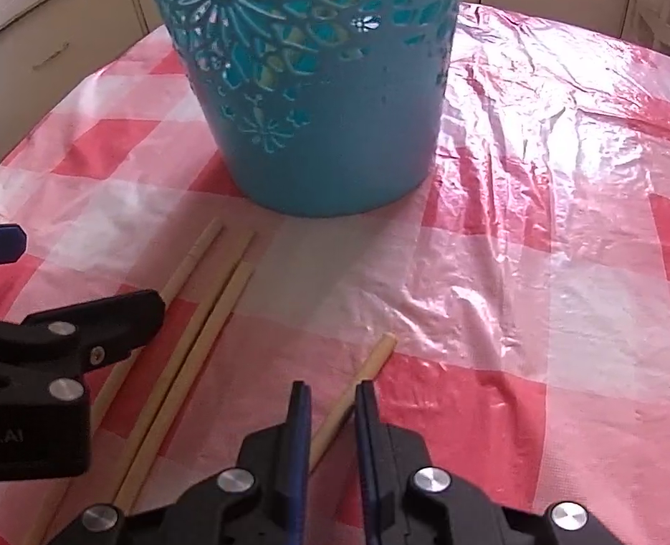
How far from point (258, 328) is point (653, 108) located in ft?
0.910

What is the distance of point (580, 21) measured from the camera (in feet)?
2.691

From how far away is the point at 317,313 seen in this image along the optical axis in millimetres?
150

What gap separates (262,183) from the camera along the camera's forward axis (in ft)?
0.565

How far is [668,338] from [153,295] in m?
0.182

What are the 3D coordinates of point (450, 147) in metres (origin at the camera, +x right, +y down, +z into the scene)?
(0.055, -0.060, 0.201)

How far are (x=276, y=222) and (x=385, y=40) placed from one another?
0.087 metres

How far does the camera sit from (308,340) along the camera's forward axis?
0.144m

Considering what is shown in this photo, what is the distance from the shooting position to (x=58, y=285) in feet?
0.554

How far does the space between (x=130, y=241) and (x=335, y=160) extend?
0.098m

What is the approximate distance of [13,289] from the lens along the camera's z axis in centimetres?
16.9

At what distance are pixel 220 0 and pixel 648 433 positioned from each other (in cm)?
18.3

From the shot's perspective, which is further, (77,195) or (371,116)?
(77,195)

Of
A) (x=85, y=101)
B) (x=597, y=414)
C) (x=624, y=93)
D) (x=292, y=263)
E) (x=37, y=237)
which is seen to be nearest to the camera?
(x=597, y=414)

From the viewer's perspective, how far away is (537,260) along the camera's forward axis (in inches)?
6.13

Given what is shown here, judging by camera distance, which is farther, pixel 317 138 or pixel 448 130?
pixel 448 130

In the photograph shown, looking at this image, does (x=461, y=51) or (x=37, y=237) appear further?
(x=461, y=51)

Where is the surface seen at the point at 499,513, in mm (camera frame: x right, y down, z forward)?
(29, 42, 66)

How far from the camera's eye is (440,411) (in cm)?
12.4

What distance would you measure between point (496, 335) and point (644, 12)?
0.958 m

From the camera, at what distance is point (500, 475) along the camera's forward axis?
109mm

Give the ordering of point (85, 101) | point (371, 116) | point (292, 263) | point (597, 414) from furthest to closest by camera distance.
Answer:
point (85, 101), point (292, 263), point (371, 116), point (597, 414)

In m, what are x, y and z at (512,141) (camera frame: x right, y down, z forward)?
(0.088, -0.066, 0.201)
